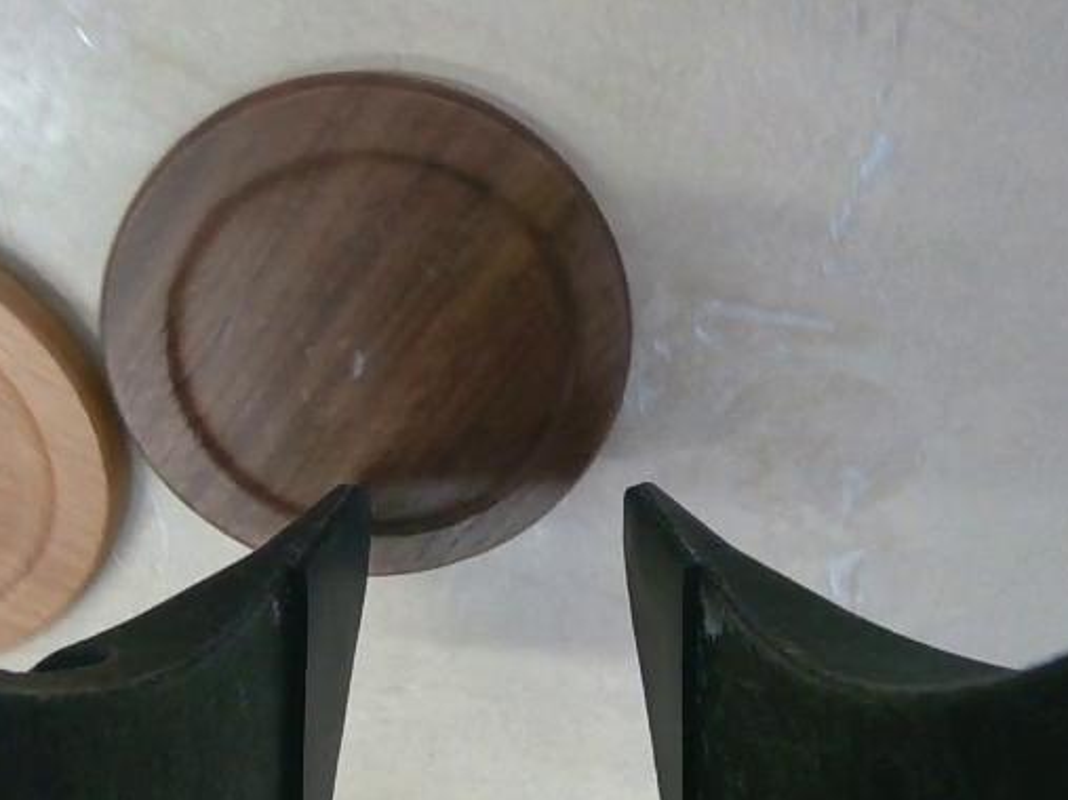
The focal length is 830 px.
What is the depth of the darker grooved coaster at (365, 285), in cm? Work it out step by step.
Actual size ≈ 8.8 cm
Edge pixels: (110, 264), (625, 373)
Size in pixels = sqrt((625 - 110)^2 + (373 - 264)^2) = 526 px
Depth = focal length * actual size / size in pixels = 830 * 8.8 / 526 = 13.9 cm
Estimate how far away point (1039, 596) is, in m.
0.185
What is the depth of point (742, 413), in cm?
16.0
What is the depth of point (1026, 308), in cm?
15.6
